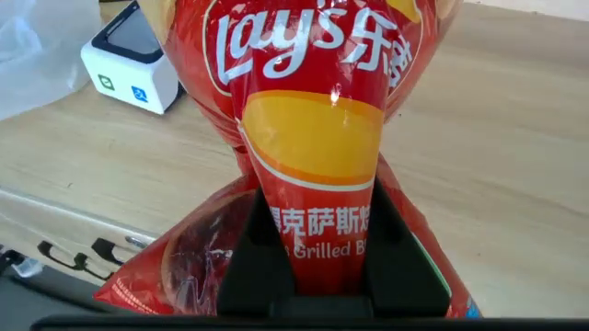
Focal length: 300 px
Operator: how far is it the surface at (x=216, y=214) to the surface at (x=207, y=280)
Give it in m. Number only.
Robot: 0.023
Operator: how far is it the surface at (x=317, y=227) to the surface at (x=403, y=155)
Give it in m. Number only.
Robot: 0.287
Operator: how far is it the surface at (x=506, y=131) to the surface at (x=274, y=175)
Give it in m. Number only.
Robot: 0.392
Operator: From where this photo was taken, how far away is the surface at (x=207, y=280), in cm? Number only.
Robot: 10.0
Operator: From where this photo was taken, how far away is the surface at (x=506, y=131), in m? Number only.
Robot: 0.359
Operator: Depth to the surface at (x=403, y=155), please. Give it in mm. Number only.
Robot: 329
